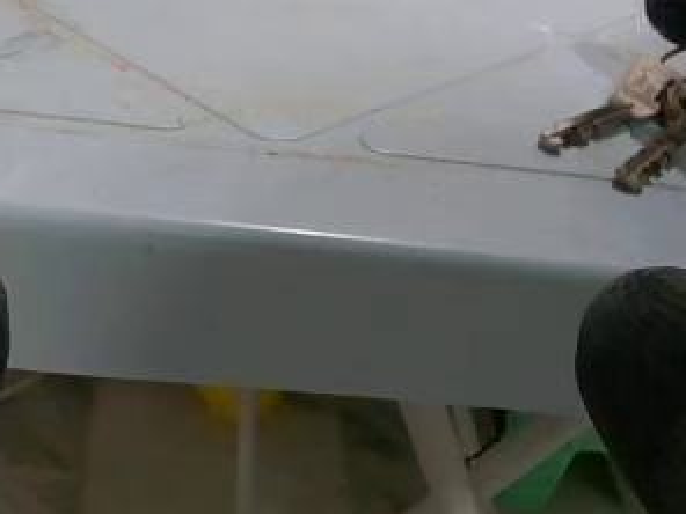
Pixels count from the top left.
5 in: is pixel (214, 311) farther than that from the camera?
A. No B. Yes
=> B
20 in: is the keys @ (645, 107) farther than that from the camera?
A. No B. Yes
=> A
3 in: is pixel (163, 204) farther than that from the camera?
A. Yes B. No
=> A
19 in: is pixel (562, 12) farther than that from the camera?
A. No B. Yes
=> A
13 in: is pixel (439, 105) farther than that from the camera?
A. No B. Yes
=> A
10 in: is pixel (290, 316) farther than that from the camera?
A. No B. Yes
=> A
